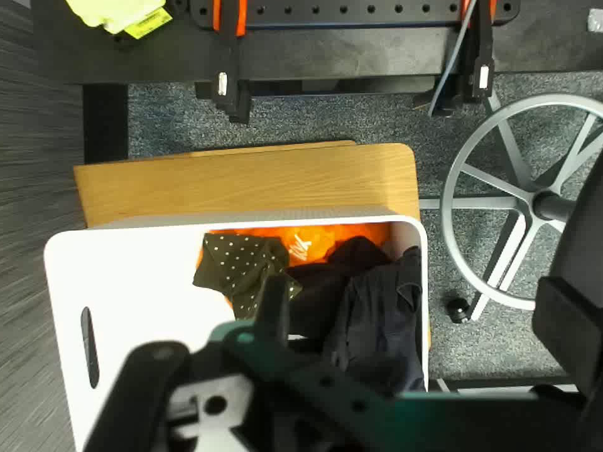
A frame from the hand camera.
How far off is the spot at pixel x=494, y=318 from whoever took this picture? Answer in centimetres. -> The depth is 135.3 centimetres.
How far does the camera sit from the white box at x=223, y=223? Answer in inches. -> It's 18.5 inches away.
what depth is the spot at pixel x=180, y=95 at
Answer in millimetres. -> Roughly 1237 millimetres.
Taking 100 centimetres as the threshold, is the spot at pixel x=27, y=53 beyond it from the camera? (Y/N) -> N
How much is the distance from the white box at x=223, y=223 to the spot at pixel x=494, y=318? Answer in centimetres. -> Around 113.7 centimetres.
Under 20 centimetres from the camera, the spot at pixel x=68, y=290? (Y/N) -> N
